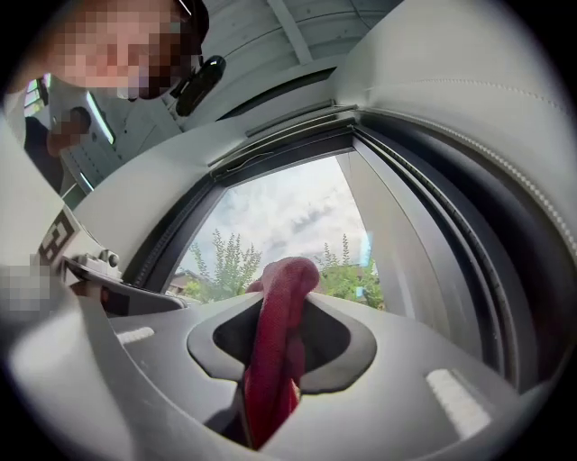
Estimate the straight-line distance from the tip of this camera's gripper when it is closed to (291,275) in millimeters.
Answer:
35

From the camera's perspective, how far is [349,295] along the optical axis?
74.44 inches

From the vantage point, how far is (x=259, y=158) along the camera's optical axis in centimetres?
51.7

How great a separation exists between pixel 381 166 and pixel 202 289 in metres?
3.755

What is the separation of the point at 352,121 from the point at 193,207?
69.6cm

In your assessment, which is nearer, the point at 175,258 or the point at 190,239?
the point at 175,258

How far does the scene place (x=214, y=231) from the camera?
10.225ft

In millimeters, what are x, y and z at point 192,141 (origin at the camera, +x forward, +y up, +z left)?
(537, 437, 485)

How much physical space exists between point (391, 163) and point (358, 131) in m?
0.228

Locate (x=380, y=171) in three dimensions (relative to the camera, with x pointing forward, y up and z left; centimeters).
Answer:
(27.0, 13.2, -21.6)

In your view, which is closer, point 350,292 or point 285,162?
point 285,162

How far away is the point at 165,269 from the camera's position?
34.4 cm

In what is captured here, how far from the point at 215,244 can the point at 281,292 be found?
3.503 m

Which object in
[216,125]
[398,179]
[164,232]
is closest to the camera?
[398,179]

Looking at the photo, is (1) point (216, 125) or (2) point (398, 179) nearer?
(2) point (398, 179)

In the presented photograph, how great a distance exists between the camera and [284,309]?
3.01 inches

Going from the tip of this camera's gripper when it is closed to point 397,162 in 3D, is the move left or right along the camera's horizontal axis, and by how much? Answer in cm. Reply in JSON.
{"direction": "right", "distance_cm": 20.6}

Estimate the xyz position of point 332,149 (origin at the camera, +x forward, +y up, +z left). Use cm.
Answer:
(48.4, 31.5, -17.3)

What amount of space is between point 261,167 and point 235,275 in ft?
9.722

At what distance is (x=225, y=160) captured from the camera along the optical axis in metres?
0.593

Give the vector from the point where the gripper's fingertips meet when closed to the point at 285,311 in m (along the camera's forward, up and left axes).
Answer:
(-0.029, 0.001, -0.005)

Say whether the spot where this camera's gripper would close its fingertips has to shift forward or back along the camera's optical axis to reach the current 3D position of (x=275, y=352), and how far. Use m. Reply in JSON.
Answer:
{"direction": "back", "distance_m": 0.036}

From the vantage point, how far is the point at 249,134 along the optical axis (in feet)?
3.331

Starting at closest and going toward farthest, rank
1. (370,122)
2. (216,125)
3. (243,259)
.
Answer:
1. (370,122)
2. (216,125)
3. (243,259)

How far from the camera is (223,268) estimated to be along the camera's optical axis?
296.5cm

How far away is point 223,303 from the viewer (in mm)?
74

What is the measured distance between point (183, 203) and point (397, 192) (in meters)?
0.679
